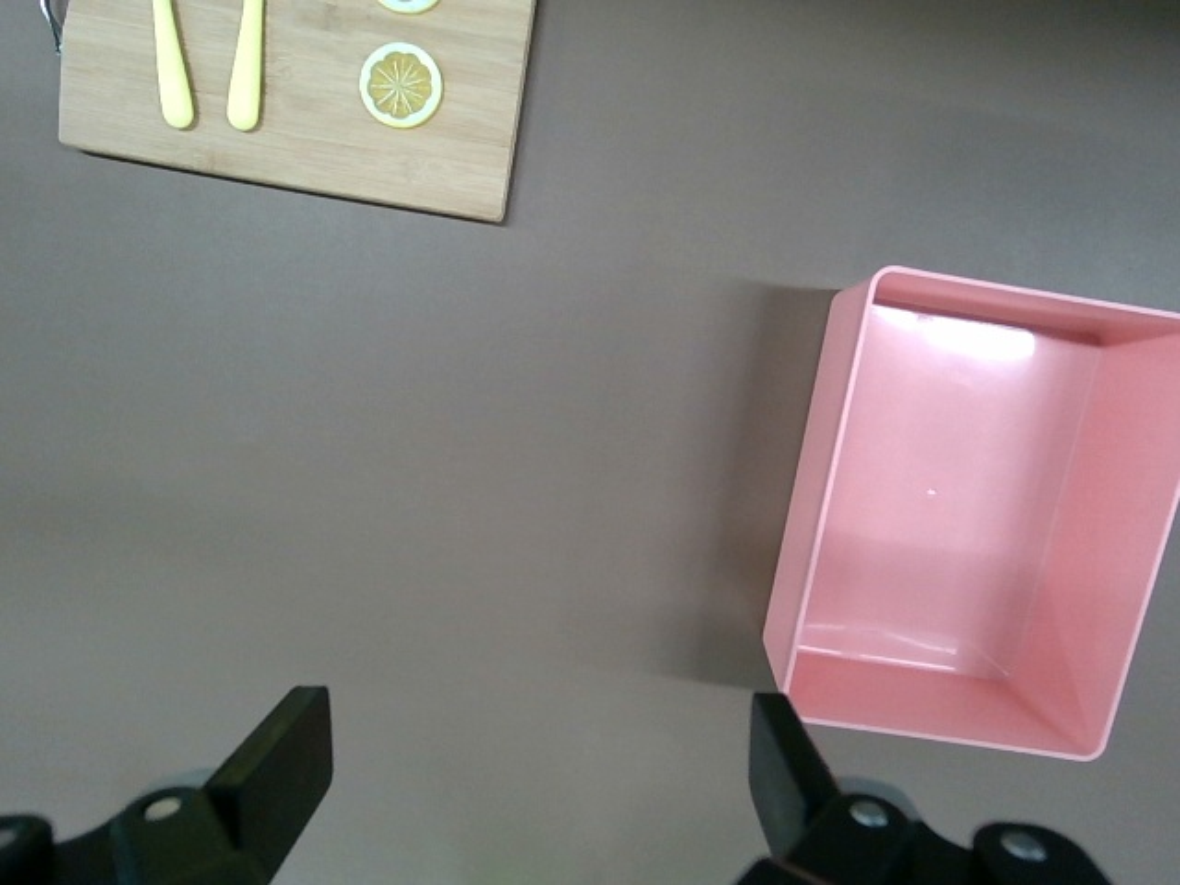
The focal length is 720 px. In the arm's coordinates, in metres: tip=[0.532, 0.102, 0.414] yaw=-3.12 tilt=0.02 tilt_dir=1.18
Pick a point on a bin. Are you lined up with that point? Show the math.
Bin: pixel (821, 496)
Where the gripper would land: (580, 449)
Error right in the picture ~ 0.169 m
Error up in the picture ~ -0.024 m
Picture right, in the arm's axes = (cos(yaw), sin(yaw)) = (cos(-3.12), sin(-3.12)) = (-1.000, -0.022)
Picture up, in the arm's axes = (-sin(yaw), cos(yaw)) = (0.022, -1.000)
Move = error right * picture right + error up * picture up = 0.169 * (-1.000, -0.022) + (-0.024) * (0.022, -1.000) = (-0.170, 0.020) m
Goal = tip + move = (0.532, 0.102) + (-0.170, 0.020) = (0.362, 0.122) m
Length of the move = sqrt((-0.170)**2 + 0.020**2) = 0.171 m
Lined up (within 0.02 m)? 0.171 >= 0.02, so no
